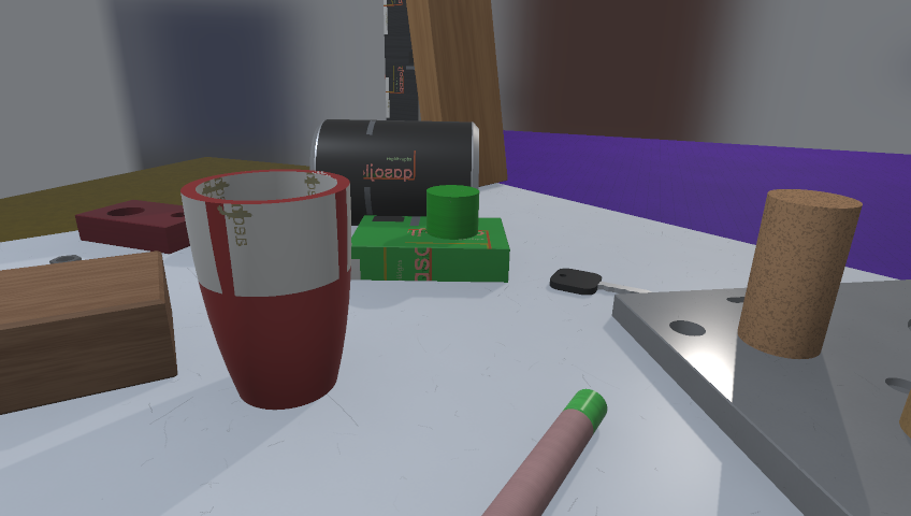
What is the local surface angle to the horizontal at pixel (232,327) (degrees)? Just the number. 84
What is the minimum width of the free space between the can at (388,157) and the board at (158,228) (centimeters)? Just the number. 6.4
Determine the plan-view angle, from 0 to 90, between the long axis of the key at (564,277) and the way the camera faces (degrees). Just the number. 63
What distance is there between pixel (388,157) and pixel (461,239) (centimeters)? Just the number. 8.4
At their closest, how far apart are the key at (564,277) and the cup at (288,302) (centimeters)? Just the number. 12.6
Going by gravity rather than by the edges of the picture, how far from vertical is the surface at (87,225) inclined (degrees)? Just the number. 0
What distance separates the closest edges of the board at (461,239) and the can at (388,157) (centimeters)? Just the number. 1.3
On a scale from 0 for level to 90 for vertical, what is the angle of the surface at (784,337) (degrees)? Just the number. 90
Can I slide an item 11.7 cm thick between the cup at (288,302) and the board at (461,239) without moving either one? No
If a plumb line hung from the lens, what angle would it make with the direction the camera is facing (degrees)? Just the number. 70
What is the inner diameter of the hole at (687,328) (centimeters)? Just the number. 1.4
